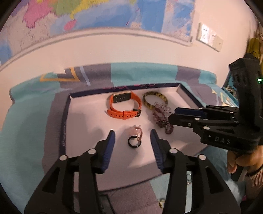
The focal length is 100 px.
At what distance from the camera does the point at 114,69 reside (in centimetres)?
28.4

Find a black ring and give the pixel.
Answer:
(130, 145)

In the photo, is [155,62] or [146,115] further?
[155,62]

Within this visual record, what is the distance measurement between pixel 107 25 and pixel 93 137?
0.277 meters

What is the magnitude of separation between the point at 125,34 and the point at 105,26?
0.064m

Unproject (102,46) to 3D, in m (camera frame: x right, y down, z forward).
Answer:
(-0.087, -0.173, 0.244)

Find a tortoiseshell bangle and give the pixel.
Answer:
(148, 104)

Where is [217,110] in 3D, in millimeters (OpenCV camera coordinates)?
(143, 8, 126)

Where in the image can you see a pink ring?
(138, 131)

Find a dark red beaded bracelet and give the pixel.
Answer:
(162, 123)

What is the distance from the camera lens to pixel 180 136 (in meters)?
0.176

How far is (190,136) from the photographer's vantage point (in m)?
0.177

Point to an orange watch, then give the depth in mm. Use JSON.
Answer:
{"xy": [125, 105], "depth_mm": 219}

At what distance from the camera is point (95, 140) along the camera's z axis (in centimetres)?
15.3

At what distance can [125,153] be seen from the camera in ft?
0.472

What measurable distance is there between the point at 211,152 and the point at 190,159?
0.495 feet

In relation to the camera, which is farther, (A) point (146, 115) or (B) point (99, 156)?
(A) point (146, 115)

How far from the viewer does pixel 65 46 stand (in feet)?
0.662

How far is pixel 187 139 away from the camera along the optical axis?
0.172m

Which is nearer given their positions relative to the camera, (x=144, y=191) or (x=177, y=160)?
(x=177, y=160)

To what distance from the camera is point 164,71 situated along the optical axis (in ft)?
1.115

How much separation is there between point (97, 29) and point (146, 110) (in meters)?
0.251
